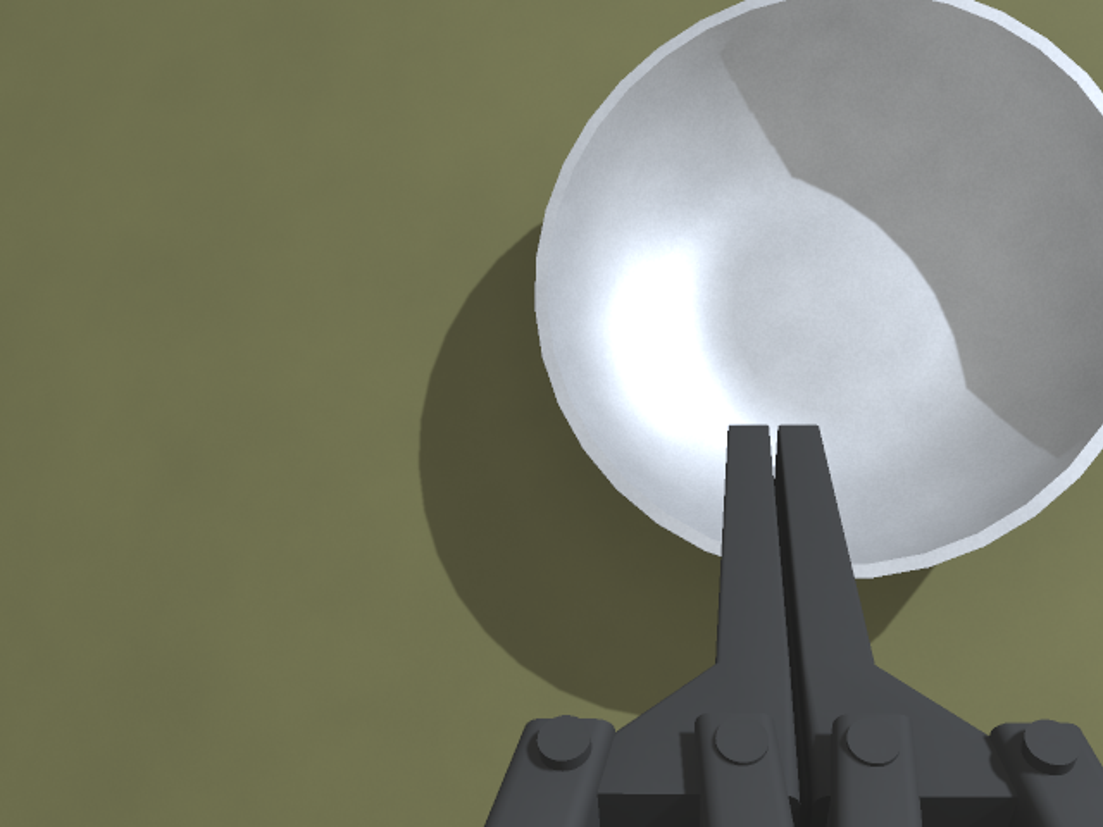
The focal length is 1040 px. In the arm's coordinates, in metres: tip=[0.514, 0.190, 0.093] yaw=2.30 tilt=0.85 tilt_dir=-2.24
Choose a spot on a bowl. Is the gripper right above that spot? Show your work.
Bowl: pixel (853, 269)
Spot straight below the gripper: (824, 540)
Offset right in the picture ≈ 0.007 m
Offset up in the picture ≈ 0.071 m
Picture right, in the arm's axes = (cos(yaw), sin(yaw)) = (cos(2.30), sin(2.30)) = (-0.666, 0.746)
Picture up, in the arm's axes = (-sin(yaw), cos(yaw)) = (-0.746, -0.666)
Move = offset right × picture right + offset up × picture up = 0.007 × (-0.666, 0.746) + 0.071 × (-0.746, -0.666) = (-0.058, -0.042) m
Goal = tip + move = (0.514, 0.190) + (-0.058, -0.042) = (0.456, 0.148) m
Distance to move = √((-0.058)² + (-0.042)²) = 0.072 m
Lined up (within 0.02 m)? 0.072 ≥ 0.02, so no
